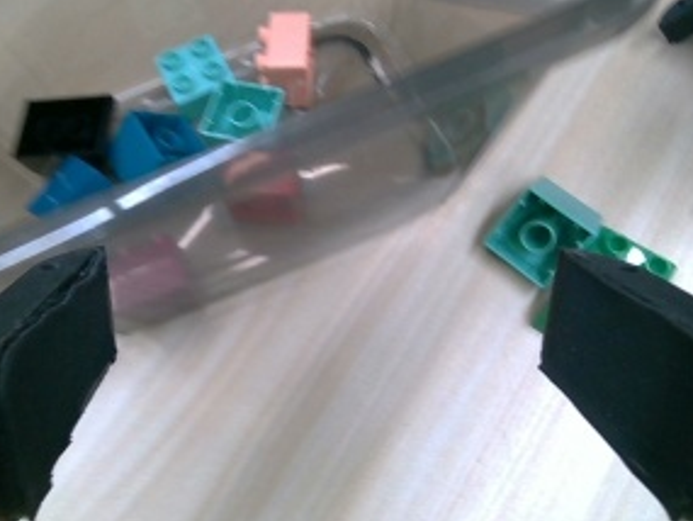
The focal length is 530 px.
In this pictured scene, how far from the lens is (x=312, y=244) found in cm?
24.8

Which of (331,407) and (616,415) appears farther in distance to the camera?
(331,407)

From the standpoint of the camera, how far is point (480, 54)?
12.7 centimetres

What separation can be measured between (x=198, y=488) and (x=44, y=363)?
0.164 metres

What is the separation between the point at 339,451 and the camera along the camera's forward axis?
0.717 ft

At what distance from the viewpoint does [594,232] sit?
225 millimetres

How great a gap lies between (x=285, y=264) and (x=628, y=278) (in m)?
0.173

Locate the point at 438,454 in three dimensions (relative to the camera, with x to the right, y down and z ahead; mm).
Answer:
(36, 78, 220)

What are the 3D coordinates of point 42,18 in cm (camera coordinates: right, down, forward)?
(-17.8, -14.2, 28.5)

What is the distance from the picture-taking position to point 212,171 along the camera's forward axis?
0.376 feet

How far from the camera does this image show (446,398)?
227 mm

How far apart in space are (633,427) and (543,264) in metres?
0.164

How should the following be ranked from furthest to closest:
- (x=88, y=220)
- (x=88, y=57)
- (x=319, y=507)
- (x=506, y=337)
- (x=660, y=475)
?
(x=88, y=57) > (x=506, y=337) > (x=319, y=507) > (x=88, y=220) > (x=660, y=475)

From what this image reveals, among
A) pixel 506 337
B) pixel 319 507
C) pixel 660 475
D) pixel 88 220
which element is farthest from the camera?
pixel 506 337

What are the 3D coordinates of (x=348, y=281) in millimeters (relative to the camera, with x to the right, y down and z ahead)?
(0, 9, 243)

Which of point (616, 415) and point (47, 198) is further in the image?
point (47, 198)

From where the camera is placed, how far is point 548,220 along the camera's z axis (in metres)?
0.232

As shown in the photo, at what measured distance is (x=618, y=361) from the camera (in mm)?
85

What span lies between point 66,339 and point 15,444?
1.7 cm

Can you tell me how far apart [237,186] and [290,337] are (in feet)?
0.420

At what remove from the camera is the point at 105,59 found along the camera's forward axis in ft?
0.919

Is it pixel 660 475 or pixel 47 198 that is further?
pixel 47 198

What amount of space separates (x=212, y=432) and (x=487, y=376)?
118 mm
